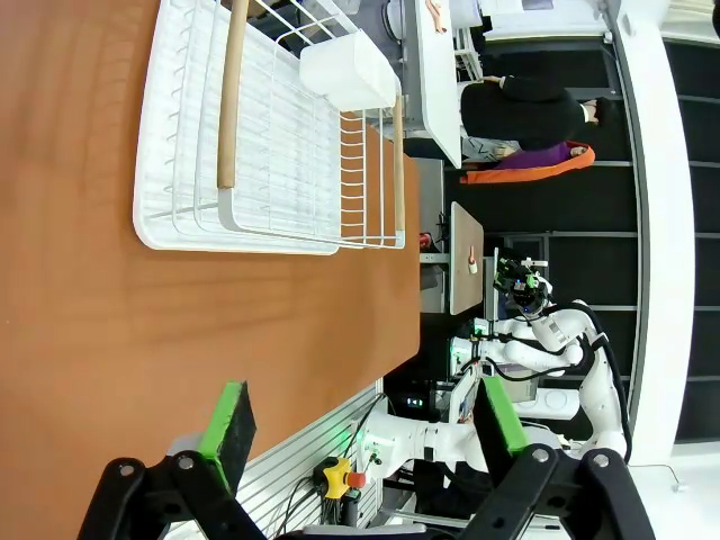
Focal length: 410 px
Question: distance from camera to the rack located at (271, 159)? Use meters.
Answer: about 0.564 m

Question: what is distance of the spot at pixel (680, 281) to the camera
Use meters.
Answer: about 3.369 m

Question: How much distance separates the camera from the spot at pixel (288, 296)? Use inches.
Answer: about 24.0 in

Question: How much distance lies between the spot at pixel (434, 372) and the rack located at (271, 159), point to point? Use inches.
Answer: about 70.1 in

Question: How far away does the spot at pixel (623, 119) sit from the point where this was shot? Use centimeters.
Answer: about 391.9 cm

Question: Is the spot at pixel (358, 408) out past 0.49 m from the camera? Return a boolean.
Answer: true

